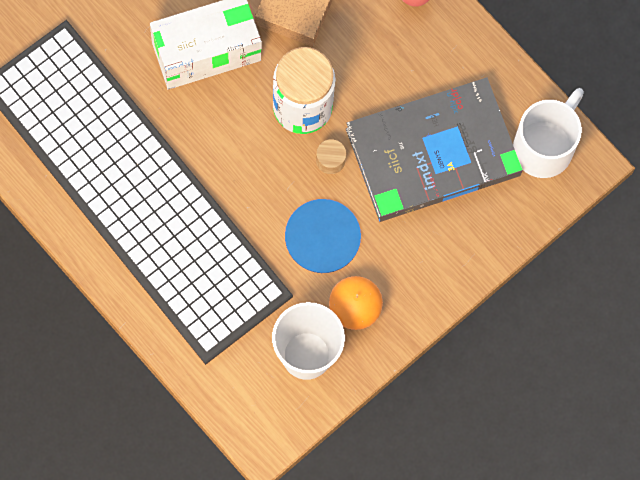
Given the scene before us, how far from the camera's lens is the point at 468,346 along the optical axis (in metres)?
3.568

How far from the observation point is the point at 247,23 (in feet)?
9.740

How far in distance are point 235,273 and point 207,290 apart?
0.038m

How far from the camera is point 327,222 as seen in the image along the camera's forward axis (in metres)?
2.980

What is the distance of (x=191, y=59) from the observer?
116.36 inches

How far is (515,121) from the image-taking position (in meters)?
3.022

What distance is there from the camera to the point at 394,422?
3537mm

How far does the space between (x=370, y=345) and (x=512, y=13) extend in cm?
90.5

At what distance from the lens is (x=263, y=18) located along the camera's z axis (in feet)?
9.889

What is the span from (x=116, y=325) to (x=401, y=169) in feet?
1.250

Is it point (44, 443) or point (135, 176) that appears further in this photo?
point (44, 443)

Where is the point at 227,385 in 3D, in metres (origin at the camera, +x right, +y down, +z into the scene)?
(-0.107, 0.169, 2.930)

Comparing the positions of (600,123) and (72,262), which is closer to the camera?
(72,262)

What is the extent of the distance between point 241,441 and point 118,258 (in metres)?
0.261

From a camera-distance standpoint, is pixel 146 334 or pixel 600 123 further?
pixel 600 123

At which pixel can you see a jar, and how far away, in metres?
(303,90), 2.895 metres

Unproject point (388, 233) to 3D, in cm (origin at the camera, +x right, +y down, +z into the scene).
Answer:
(8.1, -0.8, 298.2)

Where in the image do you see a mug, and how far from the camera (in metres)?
(548, 136), 3.014 metres

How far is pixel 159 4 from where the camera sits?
120.01 inches
